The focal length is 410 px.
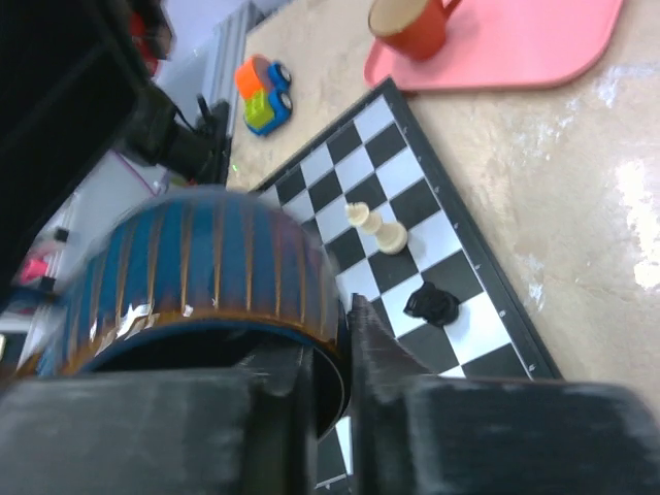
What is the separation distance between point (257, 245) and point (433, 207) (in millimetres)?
229

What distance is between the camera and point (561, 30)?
30.6 centimetres

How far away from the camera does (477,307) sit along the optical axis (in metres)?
0.262

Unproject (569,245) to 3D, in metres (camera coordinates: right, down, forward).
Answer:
(0.149, -0.005, 0.260)

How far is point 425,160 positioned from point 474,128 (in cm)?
5.0

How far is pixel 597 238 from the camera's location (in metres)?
0.251

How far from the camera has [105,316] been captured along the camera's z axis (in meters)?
0.086

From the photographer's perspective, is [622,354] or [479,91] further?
[479,91]

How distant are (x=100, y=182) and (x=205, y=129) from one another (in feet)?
1.169

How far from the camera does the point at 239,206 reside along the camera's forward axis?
0.107m

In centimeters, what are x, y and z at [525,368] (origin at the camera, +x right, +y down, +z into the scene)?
(10.9, 6.7, 23.5)

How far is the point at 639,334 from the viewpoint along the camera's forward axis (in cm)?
22.3

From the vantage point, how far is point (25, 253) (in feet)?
0.341

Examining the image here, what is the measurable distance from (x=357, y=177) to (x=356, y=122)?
2.49 inches

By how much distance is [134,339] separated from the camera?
0.272ft

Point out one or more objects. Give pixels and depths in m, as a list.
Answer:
- coppery cup [407, 23]: 0.334 m

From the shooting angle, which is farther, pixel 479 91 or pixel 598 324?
pixel 479 91
